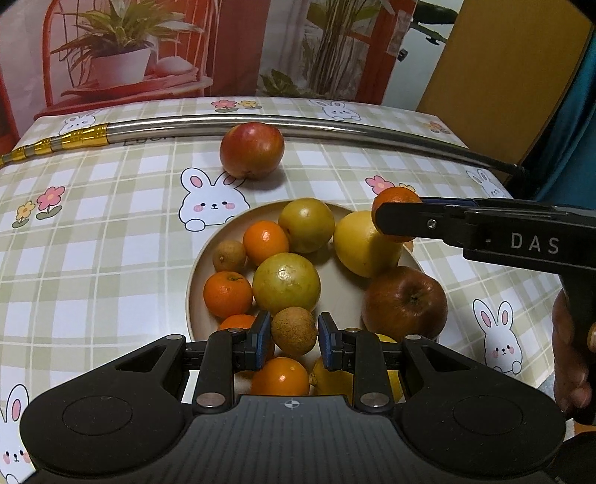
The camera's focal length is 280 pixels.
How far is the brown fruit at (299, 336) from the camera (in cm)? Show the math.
Physical span ≈ 2.7 cm
Edge pixels: (281, 310), (309, 351)
Span in the image = √((309 − 281)² + (351 − 310)²) = 50 px
Distance = focal length × physical span / span in the image = 280 × 2.7 / 50 = 15.1 cm
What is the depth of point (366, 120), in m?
0.454
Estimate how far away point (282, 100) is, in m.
0.447
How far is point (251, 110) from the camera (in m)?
0.402
